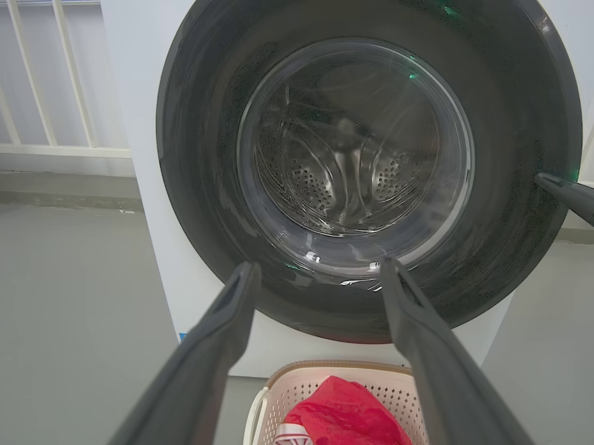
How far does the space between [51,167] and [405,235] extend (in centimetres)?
185.9

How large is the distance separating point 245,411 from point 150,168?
0.467 metres

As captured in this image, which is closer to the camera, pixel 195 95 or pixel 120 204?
pixel 195 95

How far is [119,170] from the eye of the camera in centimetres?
158.7

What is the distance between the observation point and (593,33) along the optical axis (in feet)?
0.970

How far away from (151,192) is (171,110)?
0.462 feet

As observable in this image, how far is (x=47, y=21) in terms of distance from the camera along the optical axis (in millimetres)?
1315

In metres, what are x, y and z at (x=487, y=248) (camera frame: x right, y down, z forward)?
(0.247, 0.034, 0.361)

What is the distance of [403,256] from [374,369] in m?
0.211

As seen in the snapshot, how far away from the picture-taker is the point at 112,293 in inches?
35.71

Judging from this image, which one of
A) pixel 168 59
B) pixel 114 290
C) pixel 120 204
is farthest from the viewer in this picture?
pixel 120 204

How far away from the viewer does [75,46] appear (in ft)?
4.433

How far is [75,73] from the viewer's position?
1.370 metres

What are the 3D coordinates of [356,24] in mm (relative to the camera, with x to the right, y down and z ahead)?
(64, -210, 319)

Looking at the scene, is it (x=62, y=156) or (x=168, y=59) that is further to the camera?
(x=62, y=156)

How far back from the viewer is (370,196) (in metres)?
0.458

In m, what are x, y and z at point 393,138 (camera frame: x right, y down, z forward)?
(0.134, -0.116, 0.409)

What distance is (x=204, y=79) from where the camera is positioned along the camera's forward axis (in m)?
0.357

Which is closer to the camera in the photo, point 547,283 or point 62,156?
point 547,283

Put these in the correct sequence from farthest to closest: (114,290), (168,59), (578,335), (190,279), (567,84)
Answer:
(114,290) → (578,335) → (190,279) → (168,59) → (567,84)

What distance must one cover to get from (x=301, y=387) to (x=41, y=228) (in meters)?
1.326

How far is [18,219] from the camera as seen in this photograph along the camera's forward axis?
1376mm

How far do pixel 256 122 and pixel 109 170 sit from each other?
1471mm
